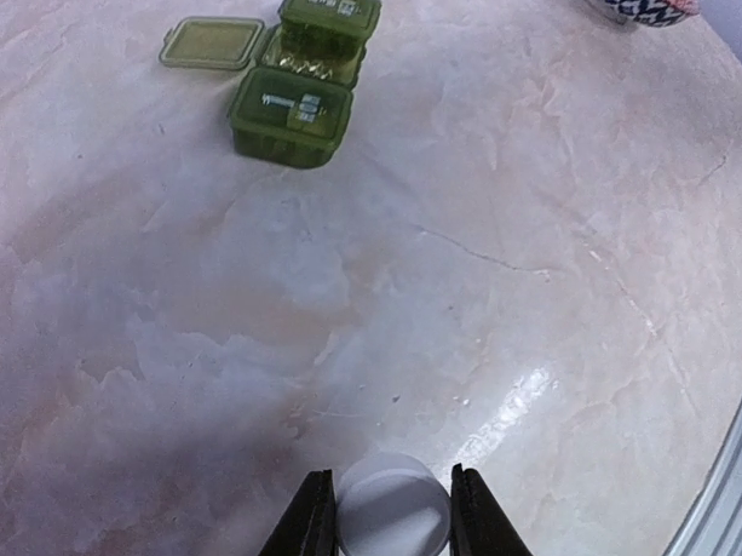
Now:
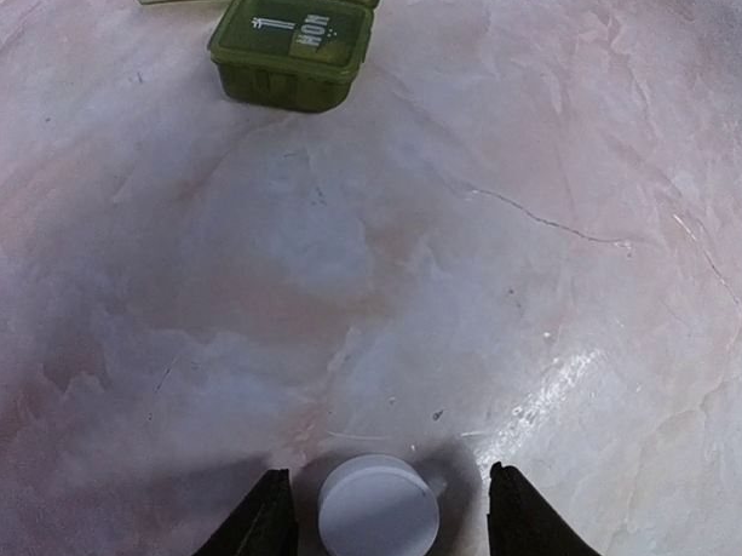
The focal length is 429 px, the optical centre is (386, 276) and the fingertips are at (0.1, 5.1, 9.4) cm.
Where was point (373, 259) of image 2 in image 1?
[348, 282]
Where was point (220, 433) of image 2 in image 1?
[232, 412]
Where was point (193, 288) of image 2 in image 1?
[211, 302]
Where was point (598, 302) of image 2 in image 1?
[520, 316]
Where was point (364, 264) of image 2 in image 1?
[341, 286]
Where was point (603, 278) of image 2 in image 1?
[525, 298]
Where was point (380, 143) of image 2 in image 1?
[353, 194]
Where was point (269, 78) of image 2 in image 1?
[273, 143]
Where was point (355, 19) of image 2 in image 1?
[339, 100]
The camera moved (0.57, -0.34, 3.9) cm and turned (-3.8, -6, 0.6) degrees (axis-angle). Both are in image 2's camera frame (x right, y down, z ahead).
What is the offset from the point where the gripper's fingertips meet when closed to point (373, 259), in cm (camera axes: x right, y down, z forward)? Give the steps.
Match in image 1: (348, 282)
Lens distortion: small
Corrected for the turn = (348, 282) rotated by (3.8, 6, -0.6) degrees = (393, 254)
Parallax in x = 393 − 373 = 20 px
Pixels from centre = 393 − 386 = 7 px
Depth = (focal length × move right − pixels from centre × move ahead) ÷ parallax = (429 × 0.57 − 7 × 3.9) ÷ 20 = (244.53 − 27.3) ÷ 20 = 217.23 ÷ 20 = 10.9 cm
Right of the camera = (x − centre x) × depth ÷ focal length = (373 − 386) × 10.9 ÷ 429 = -0.3 cm
Down from the camera = (y − centre y) × depth ÷ focal length = (259 − 276) × 10.9 ÷ 429 = -0.4 cm
From the fingertips = (right, down, depth) − fingertips = (-0.3, -0.4, 10.9) − (0.1, 5.1, 9.4) = (-0.4, -5.5, 1.5) cm
Would closing now pinch that exact spot? no
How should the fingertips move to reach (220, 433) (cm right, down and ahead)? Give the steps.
Match in image 1: (232, 412)
Lens distortion: large, but it has little effect on this depth
Corrected for the turn = (232, 412) rotated by (3.8, 6, -0.6) degrees = (285, 379)
Parallax in x = 285 − 220 = 65 px
Pixels from centre = 285 − 386 = -101 px
Depth = (focal length × move right − pixels from centre × move ahead) ÷ parallax = (429 × 0.57 − (-101) × 3.9) ÷ 65 = (244.53 − (-393.9)) ÷ 65 = 638.43 ÷ 65 = 9.8 cm
Right of the camera ≈ -4.2 cm
Down from the camera ≈ 4.0 cm
From the fingertips = (right, down, depth) − fingertips = (-4.2, 4.0, 9.8) − (0.1, 5.1, 9.4) = (-4.3, -1.1, 0.4) cm
Would closing now pinch that exact spot? maybe
